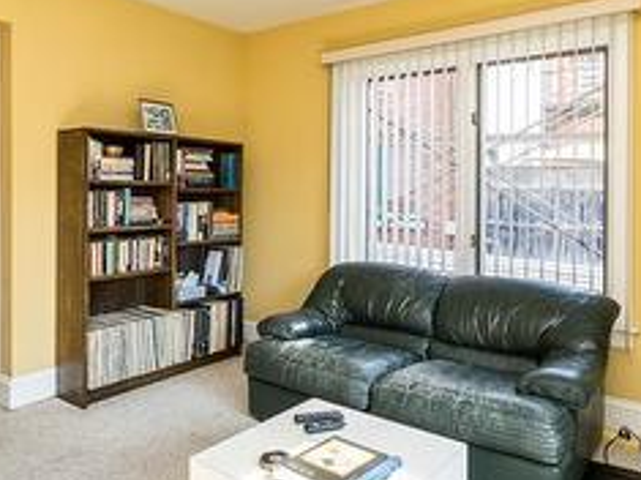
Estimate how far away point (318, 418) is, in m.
2.212
